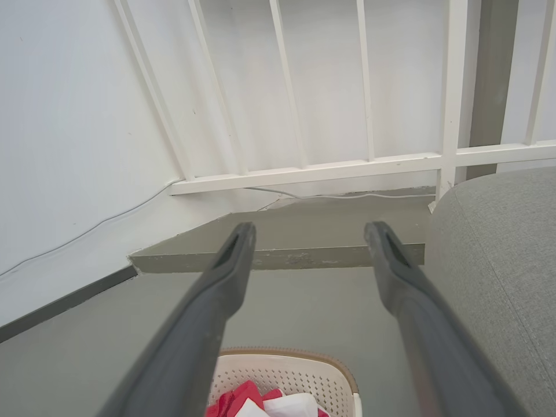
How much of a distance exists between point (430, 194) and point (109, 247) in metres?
1.055

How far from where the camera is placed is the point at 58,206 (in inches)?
33.19

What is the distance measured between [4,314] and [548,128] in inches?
64.85

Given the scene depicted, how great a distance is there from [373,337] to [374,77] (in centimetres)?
76.9

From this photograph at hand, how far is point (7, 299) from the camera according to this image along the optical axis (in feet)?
2.809

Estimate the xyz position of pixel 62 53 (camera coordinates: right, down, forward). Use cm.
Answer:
(-54.5, -39.2, 73.5)

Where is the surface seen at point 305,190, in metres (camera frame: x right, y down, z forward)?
(0.109, -0.068, 1.092)

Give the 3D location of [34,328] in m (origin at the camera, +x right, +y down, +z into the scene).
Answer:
(-0.744, 0.368, 0.897)

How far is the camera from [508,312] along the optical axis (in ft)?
0.815

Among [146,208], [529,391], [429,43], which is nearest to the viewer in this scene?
[529,391]

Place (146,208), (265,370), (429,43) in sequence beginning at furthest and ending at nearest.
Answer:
(146,208)
(429,43)
(265,370)

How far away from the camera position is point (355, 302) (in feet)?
2.244

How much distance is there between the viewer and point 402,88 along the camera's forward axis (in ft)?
2.897

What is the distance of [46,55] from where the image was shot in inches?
28.40

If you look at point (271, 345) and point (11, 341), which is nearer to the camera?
point (271, 345)

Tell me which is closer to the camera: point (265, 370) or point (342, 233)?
point (265, 370)

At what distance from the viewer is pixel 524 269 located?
266 mm

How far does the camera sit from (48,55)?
28.48 inches

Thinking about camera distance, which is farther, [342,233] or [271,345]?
[342,233]

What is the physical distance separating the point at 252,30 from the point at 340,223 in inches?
26.46

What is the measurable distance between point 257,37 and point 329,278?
30.65 inches

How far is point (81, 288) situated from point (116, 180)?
37.1 cm

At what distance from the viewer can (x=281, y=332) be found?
665mm
